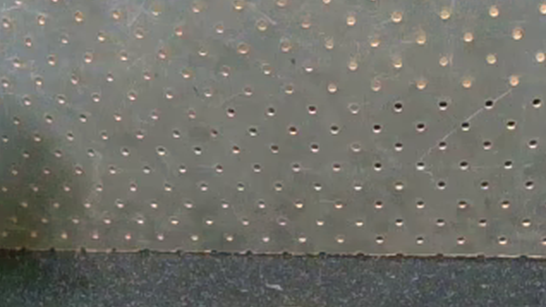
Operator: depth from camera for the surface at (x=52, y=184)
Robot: approx. 0.406 m
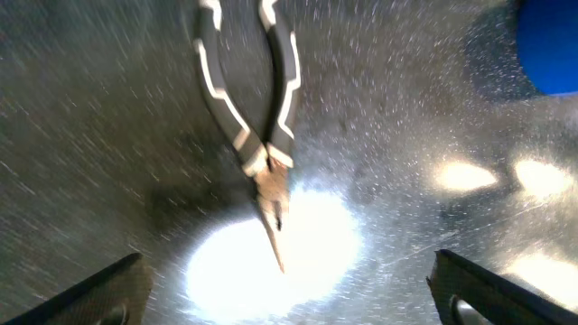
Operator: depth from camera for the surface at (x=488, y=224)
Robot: approx. 0.231 m
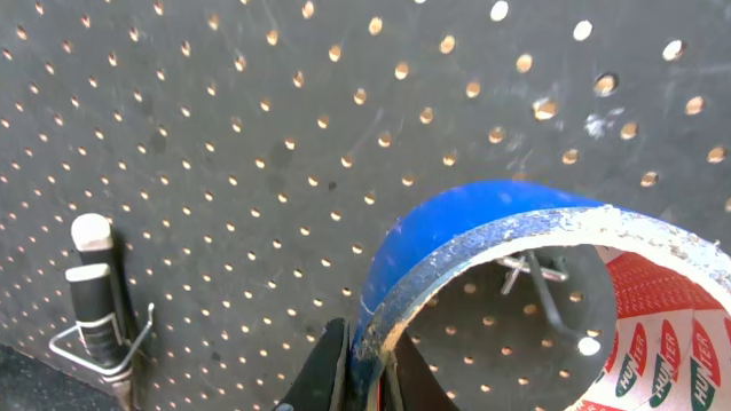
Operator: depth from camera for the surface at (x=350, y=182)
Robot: approx. 0.160 m
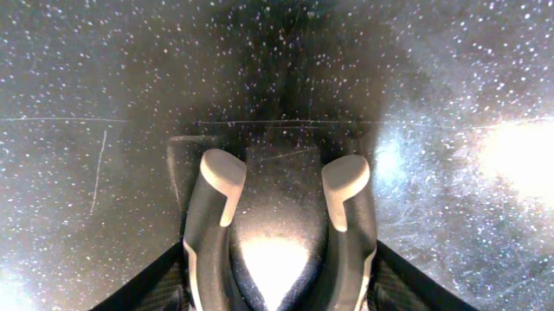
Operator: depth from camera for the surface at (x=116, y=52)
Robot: approx. 0.069 m
